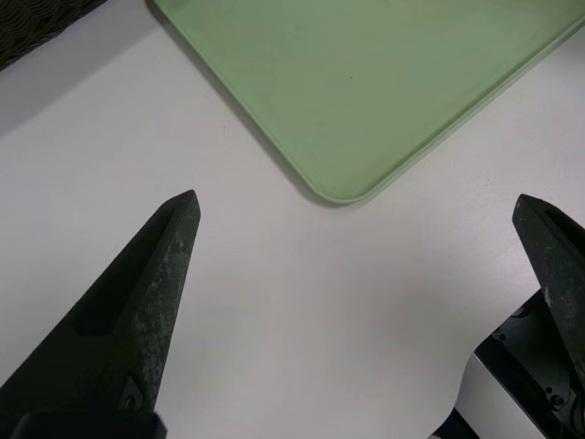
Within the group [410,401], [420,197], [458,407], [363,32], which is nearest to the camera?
[410,401]

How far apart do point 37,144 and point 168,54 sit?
0.128 m

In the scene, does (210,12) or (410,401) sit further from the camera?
(210,12)

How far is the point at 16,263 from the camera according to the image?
33.7 centimetres

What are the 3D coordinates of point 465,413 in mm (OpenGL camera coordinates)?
(164, -183, -385)

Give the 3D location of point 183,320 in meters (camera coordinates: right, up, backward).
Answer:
(-0.081, -0.076, -0.325)

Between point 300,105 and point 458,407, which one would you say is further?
point 458,407

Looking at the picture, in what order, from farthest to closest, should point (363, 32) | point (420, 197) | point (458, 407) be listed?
point (458, 407) > point (363, 32) > point (420, 197)

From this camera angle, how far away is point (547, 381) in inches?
15.82

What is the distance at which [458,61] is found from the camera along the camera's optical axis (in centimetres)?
35.0

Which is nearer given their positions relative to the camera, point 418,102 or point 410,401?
point 410,401

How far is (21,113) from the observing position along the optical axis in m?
0.358

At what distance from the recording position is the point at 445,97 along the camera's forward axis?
1.134 feet

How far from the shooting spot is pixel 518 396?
1.279 feet

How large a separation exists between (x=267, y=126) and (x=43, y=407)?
29.9 cm

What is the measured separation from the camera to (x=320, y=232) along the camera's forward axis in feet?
1.090

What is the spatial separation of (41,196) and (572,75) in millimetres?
453

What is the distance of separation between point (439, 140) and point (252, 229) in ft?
0.555

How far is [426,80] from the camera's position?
34.9 centimetres

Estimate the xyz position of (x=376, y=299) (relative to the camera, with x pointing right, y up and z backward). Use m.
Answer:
(0.065, -0.062, -0.322)

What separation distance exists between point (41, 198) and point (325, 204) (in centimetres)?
22.4

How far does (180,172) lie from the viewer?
344 mm
